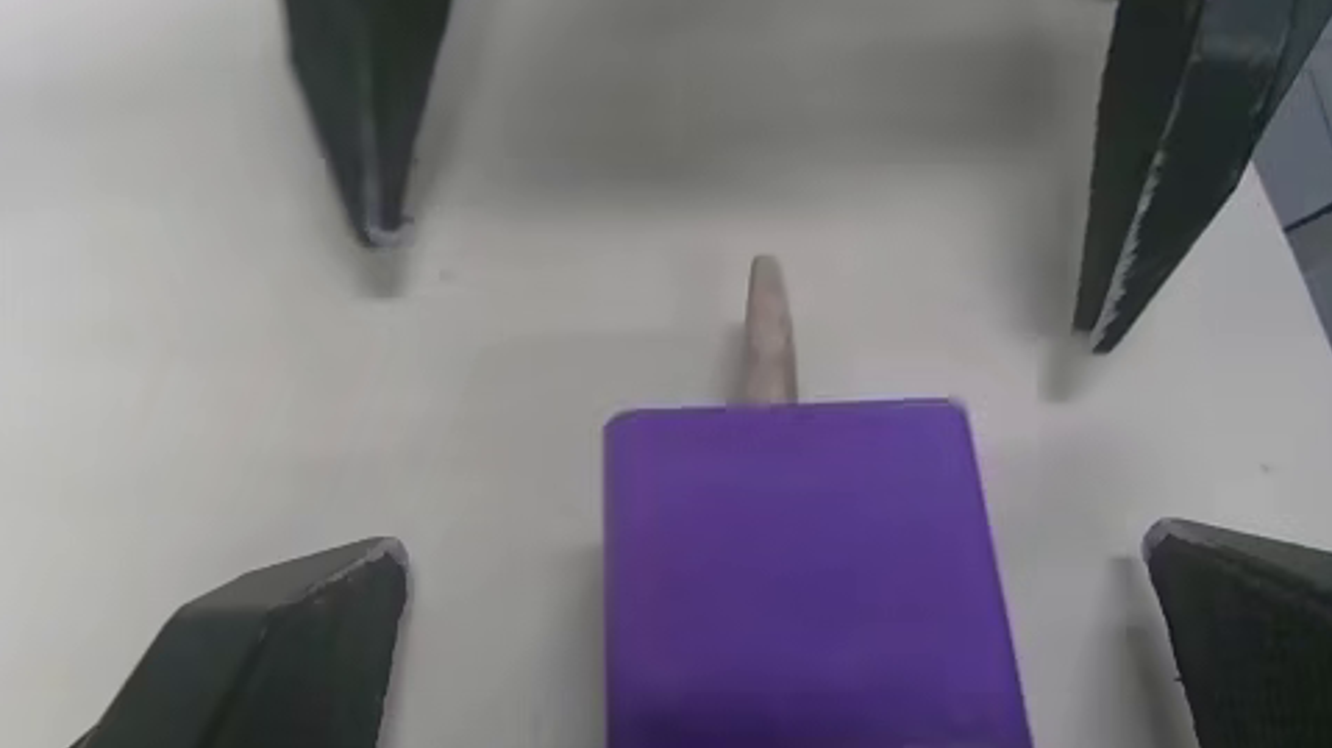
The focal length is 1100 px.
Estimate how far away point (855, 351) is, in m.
0.120
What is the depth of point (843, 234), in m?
0.128
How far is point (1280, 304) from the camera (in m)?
0.123
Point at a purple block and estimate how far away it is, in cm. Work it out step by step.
Pixel: (807, 624)
Opposite edges: (608, 626), (1005, 613)
Apparent size = sqrt((1005 - 608)**2 + (626 - 613)**2) = 397 px
Actual size ~ 2.9 cm
Depth = focal length * actual size / apparent size = 1100 * 2.9 / 397 = 8.0 cm
